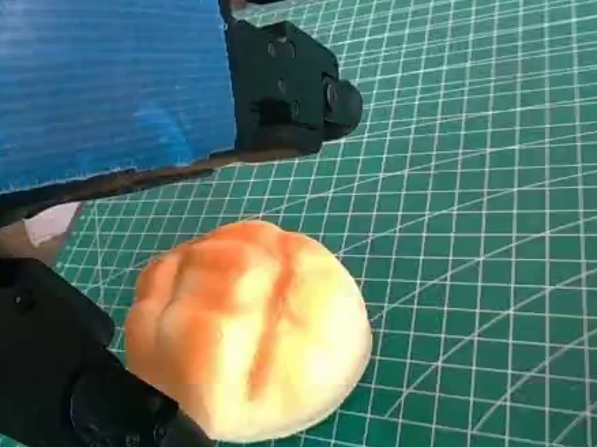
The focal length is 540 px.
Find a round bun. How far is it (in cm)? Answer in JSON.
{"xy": [250, 329], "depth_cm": 15.0}
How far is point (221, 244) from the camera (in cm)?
16.6
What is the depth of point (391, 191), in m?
0.210
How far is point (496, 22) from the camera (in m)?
0.237
